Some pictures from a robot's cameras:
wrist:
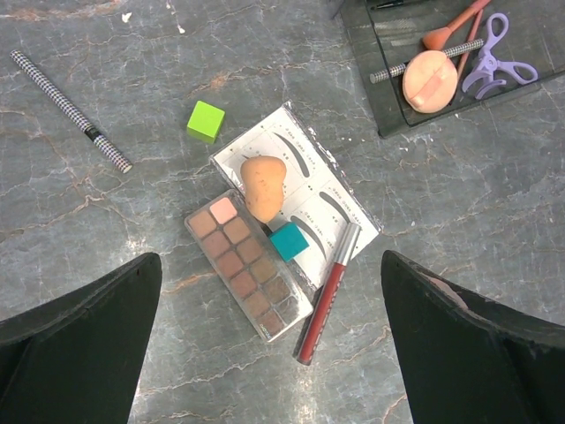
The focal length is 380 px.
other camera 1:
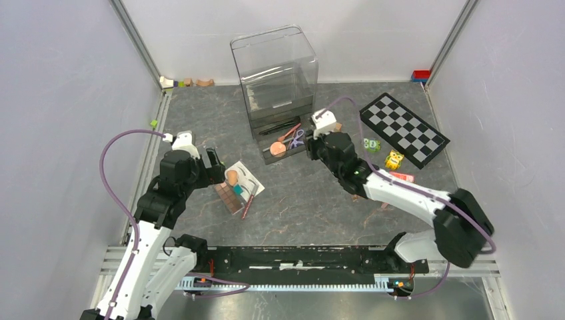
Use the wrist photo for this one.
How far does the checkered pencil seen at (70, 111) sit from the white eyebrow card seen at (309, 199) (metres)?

0.214 meters

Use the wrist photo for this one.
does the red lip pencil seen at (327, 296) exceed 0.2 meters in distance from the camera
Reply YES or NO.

YES

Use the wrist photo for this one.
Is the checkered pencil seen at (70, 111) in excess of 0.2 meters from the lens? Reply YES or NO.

YES

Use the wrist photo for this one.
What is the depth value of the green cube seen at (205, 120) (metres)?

0.314 meters

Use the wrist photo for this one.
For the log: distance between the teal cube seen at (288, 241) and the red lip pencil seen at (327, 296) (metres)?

0.064 meters

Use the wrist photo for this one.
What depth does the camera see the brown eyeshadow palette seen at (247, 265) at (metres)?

0.331 meters

